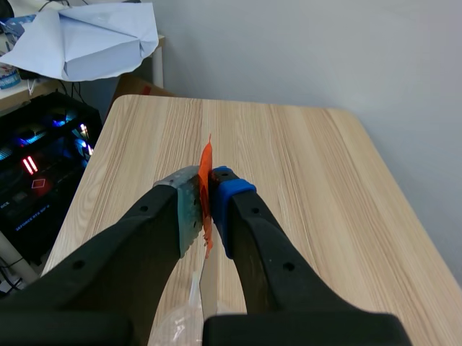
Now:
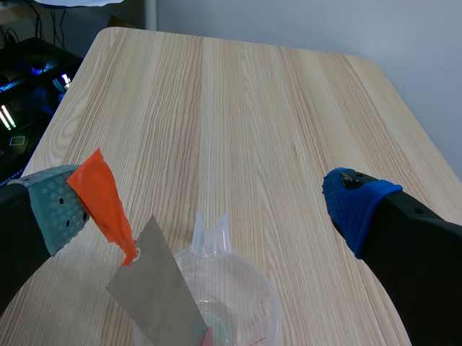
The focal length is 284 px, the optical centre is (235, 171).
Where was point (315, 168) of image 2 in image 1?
[295, 220]
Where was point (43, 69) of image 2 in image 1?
[64, 121]
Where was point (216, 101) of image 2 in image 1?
[213, 161]
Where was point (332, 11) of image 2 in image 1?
[314, 72]
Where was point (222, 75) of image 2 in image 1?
[219, 136]
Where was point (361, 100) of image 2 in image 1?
[339, 153]
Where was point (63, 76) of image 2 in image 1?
[81, 125]
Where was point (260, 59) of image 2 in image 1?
[252, 118]
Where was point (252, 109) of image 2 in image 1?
[243, 167]
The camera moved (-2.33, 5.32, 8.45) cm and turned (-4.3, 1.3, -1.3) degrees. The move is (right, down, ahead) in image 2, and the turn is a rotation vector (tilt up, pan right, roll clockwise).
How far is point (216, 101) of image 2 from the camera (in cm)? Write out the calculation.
Same point in image 1: (213, 161)
Lens distortion: small
Corrected for the turn = (213, 161) rotated by (4.3, -1.3, 1.3) degrees = (207, 139)
Disparity in y = 139 − 101 = 38 px
Pixels from centre = 139 − 171 = -32 px
Depth = (focal length × move down − pixels from centre × move ahead) ÷ disparity = (284 × 5.32 − (-32) × 8.45) ÷ 38 = (1510.88 − (-270.4)) ÷ 38 = 1781.28 ÷ 38 = 46.9 cm
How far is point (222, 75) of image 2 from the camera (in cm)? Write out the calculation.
Same point in image 1: (219, 136)
Lens distortion: small
Corrected for the turn = (219, 136) rotated by (4.3, -1.3, 1.3) degrees = (213, 114)
Disparity in y = 114 − 75 = 39 px
Pixels from centre = 114 − 171 = -57 px
Depth = (focal length × move down − pixels from centre × move ahead) ÷ disparity = (284 × 5.32 − (-57) × 8.45) ÷ 39 = (1510.88 − (-481.65)) ÷ 39 = 1992.53 ÷ 39 = 51.1 cm
